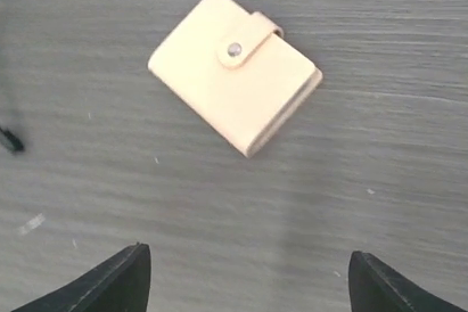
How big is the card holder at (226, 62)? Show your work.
Actual size ~ 8.1 cm
Edges: (196, 112), (274, 25)
Apparent size = sqrt((274 - 196)**2 + (112 - 25)**2) = 117 px
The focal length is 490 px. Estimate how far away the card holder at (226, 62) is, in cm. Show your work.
Distance from the camera = focal length * actual size / apparent size = 490 * 8.1 / 117 = 33.9 cm
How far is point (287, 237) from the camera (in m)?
0.332
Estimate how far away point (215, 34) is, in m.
0.351
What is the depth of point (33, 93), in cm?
40.0
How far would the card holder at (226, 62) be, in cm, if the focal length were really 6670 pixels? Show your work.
Distance from the camera = focal length * actual size / apparent size = 6670 * 8.1 / 117 = 461.8 cm
